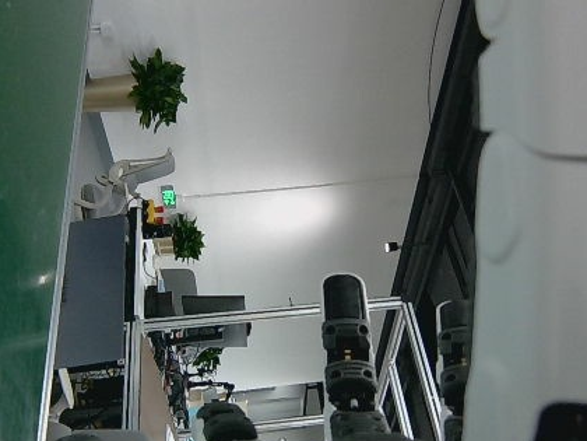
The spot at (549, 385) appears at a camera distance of 0.068 m.
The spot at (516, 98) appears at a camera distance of 0.079 m.
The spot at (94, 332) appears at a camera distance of 1.119 m.
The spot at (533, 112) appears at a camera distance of 0.076 m.
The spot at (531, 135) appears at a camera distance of 0.076 m.
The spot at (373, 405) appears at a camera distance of 0.198 m.
